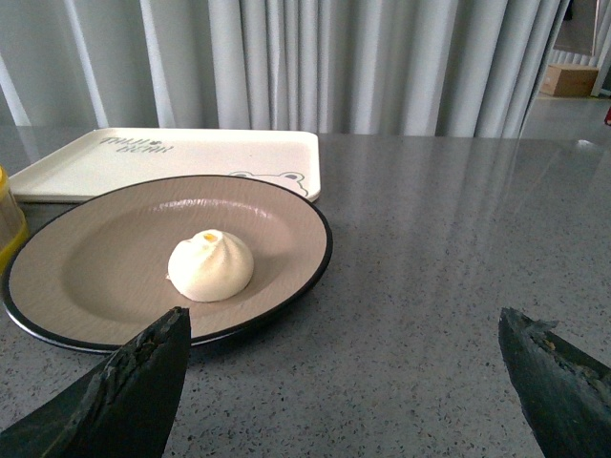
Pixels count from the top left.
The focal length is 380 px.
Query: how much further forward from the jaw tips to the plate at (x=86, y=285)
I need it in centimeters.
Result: ~13.5 centimeters
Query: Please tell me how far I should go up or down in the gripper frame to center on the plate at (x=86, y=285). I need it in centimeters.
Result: Down: 9.5 centimeters
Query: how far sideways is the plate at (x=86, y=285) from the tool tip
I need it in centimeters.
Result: Left: 16.2 centimeters
